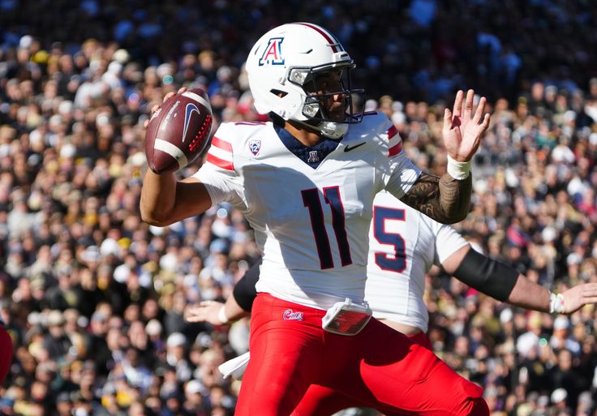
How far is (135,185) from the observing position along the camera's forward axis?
24781 millimetres

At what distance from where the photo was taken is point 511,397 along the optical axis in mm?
22223

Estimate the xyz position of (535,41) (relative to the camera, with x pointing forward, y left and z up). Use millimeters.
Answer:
(40650, -4132, 2896)

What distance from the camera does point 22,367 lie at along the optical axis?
19.7 metres

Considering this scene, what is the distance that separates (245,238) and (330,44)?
15026 millimetres

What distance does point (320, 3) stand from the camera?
37.0 metres

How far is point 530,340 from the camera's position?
23878 millimetres

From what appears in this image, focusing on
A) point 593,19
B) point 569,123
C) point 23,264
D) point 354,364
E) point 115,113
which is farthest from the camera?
point 593,19

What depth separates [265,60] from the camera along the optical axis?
939cm

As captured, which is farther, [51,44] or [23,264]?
[51,44]

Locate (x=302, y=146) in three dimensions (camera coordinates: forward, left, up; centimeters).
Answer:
(927, -1, 24)

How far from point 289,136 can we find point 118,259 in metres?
13.8

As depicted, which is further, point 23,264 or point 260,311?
point 23,264

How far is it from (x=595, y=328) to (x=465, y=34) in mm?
14684

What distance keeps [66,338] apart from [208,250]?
318 cm

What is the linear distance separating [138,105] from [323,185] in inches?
758

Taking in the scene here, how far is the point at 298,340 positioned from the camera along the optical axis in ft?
29.2

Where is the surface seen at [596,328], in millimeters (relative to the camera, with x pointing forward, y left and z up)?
(24956, -3186, -1283)

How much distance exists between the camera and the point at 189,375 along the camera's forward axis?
20644 mm

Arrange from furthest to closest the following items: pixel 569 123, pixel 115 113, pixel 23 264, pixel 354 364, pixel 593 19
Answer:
pixel 593 19
pixel 569 123
pixel 115 113
pixel 23 264
pixel 354 364

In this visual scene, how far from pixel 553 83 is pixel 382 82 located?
12.5 ft

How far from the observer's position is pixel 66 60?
97.2 ft

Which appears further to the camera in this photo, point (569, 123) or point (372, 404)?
point (569, 123)
